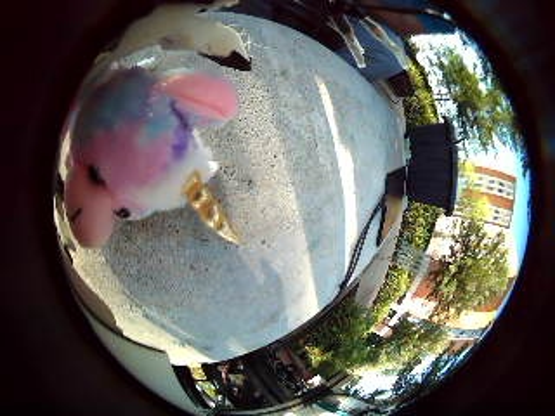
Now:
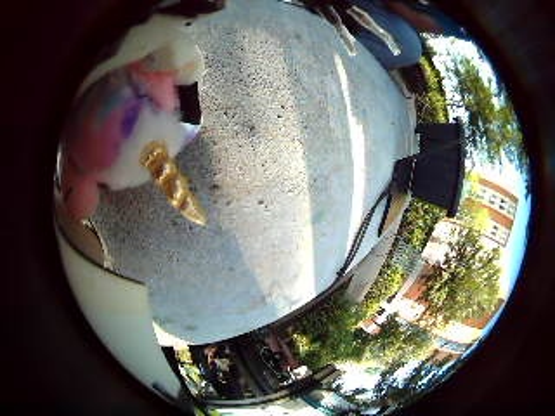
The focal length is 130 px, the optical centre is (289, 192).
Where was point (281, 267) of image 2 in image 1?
[286, 290]
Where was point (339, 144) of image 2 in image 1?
[328, 176]
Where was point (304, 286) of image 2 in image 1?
[308, 304]
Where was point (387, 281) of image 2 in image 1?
[395, 283]
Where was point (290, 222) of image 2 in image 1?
[290, 253]
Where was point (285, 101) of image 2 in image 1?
[276, 149]
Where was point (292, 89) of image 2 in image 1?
[281, 135]
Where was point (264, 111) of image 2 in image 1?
[259, 164]
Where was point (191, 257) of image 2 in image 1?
[208, 291]
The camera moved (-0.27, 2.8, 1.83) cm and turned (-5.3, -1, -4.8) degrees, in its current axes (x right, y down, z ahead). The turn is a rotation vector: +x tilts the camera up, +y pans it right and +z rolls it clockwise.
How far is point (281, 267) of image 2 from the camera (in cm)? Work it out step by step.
Match in image 1: (286, 290)
Lens distortion: too large to triangulate
Estimated depth ≈ 15.2 cm
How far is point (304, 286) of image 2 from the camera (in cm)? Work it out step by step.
Match in image 1: (308, 304)
Lens distortion: too large to triangulate
Estimated depth ≈ 20.2 cm
